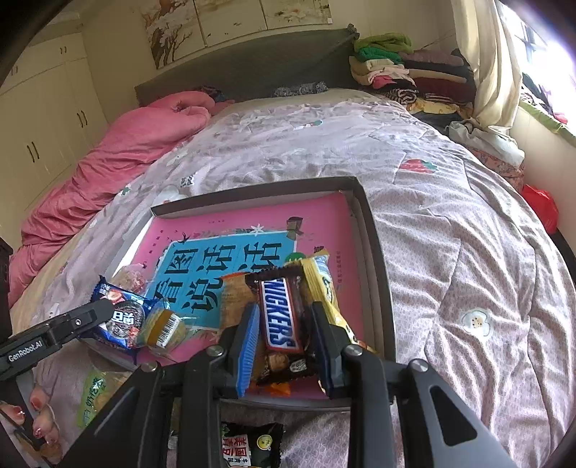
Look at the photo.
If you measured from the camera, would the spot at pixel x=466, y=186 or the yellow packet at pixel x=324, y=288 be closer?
The yellow packet at pixel x=324, y=288.
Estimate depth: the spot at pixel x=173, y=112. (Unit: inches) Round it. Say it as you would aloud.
Twenty-four inches.
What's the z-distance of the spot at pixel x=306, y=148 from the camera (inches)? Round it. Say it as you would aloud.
Seventeen inches.
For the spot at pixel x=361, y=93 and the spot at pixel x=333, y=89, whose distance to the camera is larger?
The spot at pixel x=333, y=89.
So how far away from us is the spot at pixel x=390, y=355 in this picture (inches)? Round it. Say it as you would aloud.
Four inches.
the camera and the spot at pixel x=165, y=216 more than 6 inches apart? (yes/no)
Yes.
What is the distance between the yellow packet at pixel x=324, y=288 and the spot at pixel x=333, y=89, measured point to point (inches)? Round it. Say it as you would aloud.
Sixty-nine inches.
